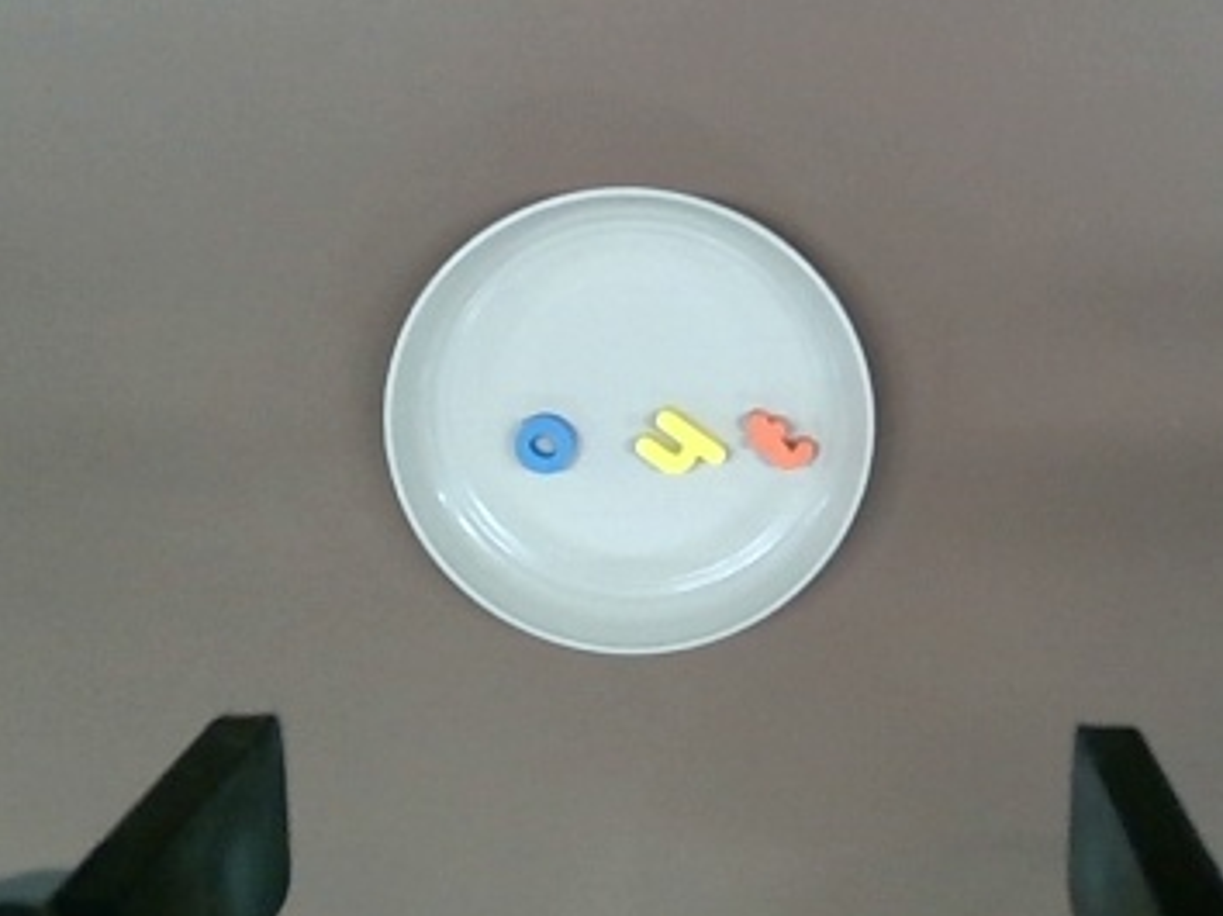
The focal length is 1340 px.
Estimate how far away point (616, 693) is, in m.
0.594
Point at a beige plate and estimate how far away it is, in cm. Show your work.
Location: (633, 416)
Edges: (385, 421), (875, 421)
Size in pixels = 875 − 385 = 490 px
Actual size ≈ 20.0 cm
Depth = focal length × actual size / size in pixels = 1340 × 20.0 / 490 = 54.7 cm
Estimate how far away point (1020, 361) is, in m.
0.565
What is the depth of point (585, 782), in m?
0.603
